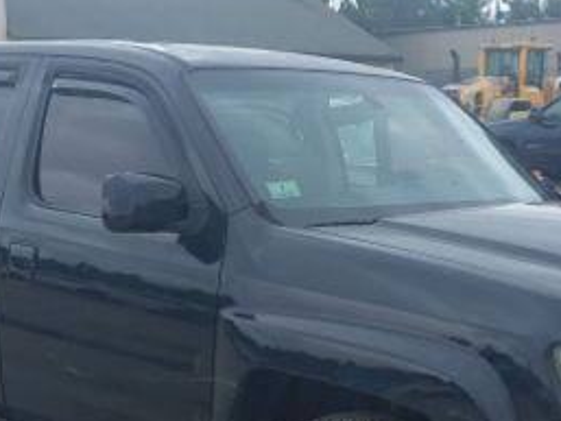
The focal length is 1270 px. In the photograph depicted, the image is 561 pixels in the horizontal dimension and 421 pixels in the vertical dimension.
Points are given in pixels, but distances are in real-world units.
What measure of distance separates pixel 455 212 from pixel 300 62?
3.24 feet

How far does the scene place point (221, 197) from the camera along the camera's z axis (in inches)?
160

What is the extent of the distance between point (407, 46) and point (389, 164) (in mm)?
58235

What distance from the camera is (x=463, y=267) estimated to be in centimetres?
358

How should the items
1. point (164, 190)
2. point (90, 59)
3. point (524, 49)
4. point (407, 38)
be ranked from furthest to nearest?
point (407, 38), point (524, 49), point (90, 59), point (164, 190)

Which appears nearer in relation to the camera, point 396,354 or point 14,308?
point 396,354

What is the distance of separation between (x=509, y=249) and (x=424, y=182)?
919mm

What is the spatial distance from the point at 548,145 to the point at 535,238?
1909cm

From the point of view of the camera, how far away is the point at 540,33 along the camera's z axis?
57831 millimetres

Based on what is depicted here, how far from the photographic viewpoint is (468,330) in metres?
3.40

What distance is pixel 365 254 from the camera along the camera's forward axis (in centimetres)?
372

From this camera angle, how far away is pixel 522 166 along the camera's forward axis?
527cm

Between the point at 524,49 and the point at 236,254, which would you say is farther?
the point at 524,49

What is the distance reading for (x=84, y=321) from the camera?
14.3ft

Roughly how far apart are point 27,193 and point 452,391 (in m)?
2.02

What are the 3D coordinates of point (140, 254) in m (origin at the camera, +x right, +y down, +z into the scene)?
(-0.46, 0.15, 4.21)

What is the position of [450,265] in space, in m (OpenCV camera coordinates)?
(0.48, 0.15, 3.60)

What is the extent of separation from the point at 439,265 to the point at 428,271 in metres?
0.04

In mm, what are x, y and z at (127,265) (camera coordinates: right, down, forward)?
(-507, 182, 4235)

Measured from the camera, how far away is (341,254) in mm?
3759

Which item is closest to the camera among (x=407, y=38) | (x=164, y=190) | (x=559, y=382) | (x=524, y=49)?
(x=559, y=382)

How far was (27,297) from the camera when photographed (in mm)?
4577

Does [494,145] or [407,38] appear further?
[407,38]
